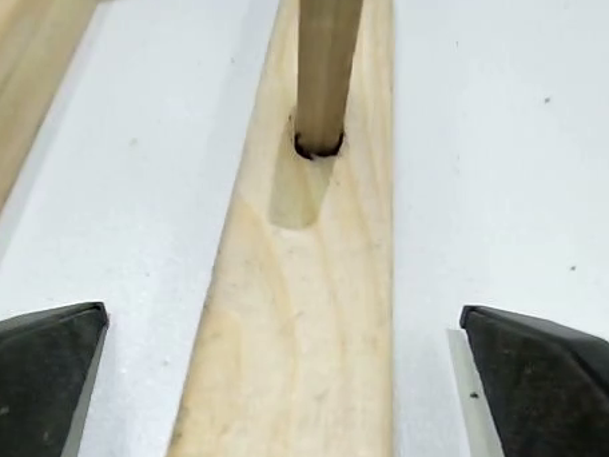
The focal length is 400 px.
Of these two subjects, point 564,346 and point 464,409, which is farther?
point 464,409

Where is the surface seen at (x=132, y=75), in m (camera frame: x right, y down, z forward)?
(-0.062, -0.055, 0.155)

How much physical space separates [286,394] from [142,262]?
66 mm

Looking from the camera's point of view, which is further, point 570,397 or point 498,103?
point 498,103

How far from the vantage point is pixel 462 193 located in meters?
0.13

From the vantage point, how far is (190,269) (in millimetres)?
113

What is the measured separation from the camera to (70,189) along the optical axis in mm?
125

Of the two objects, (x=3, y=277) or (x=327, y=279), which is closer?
(x=327, y=279)

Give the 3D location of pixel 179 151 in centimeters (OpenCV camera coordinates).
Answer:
(-4.1, -2.5, 13.7)

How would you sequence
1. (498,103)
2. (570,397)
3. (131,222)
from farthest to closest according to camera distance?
1. (498,103)
2. (131,222)
3. (570,397)

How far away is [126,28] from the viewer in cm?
16.9

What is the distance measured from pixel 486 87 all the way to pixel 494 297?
9.0 centimetres

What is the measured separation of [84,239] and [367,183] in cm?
8.2

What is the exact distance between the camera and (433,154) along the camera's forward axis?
14.0 centimetres

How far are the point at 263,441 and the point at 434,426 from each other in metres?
0.05

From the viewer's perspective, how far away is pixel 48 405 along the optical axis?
0.235 ft

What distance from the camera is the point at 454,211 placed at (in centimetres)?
12.7

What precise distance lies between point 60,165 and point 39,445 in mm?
91

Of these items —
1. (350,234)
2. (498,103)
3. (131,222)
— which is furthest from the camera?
(498,103)

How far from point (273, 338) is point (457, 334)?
58mm

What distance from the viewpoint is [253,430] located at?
0.06m

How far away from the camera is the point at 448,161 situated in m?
0.14

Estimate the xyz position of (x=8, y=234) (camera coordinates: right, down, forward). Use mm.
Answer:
(-85, 2, 114)
